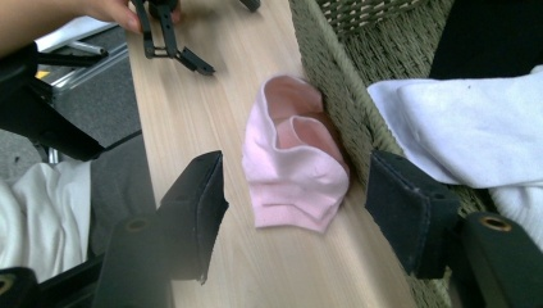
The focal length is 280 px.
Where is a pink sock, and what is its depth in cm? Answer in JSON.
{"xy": [295, 166], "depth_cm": 20.3}
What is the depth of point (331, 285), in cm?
22.4
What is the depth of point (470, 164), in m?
0.192
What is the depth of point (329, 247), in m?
0.233
